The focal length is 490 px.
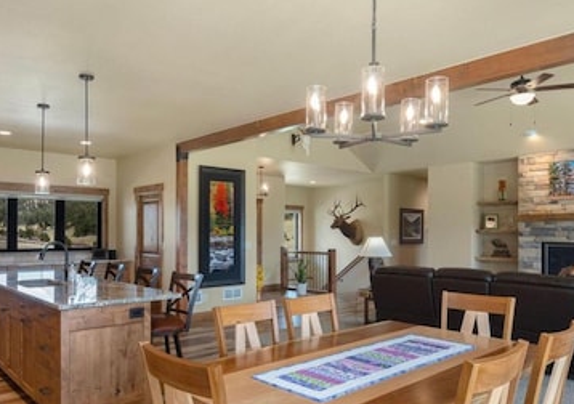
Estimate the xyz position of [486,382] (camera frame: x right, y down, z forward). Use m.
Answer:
(0.59, 0.54, 1.44)

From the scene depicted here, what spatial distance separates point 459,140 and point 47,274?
6607 mm

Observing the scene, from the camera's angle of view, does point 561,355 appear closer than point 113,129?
Yes

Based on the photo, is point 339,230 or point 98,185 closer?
point 98,185

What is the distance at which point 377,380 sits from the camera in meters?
1.89

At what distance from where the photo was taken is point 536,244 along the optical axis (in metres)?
8.13

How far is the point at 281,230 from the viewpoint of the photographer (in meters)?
9.52

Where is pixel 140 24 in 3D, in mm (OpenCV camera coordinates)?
(-924, -1089, 3111)

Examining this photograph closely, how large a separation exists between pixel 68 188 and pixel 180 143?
222cm

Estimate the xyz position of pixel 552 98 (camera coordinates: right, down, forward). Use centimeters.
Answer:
(351, -134, 696)

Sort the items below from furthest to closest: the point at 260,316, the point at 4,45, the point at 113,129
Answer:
1. the point at 113,129
2. the point at 4,45
3. the point at 260,316

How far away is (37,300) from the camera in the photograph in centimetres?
315

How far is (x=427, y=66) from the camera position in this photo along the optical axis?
395 centimetres

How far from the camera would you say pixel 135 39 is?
10.9 feet

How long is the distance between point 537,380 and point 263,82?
10.7ft

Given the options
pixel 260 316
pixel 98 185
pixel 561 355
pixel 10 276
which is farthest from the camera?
pixel 98 185

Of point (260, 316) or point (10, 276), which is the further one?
point (10, 276)

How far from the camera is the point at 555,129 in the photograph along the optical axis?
7.61 m

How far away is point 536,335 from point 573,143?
454 cm

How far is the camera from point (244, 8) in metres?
2.94

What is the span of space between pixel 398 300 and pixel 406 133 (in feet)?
9.83

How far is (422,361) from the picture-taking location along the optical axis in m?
2.17

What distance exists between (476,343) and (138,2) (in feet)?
8.65
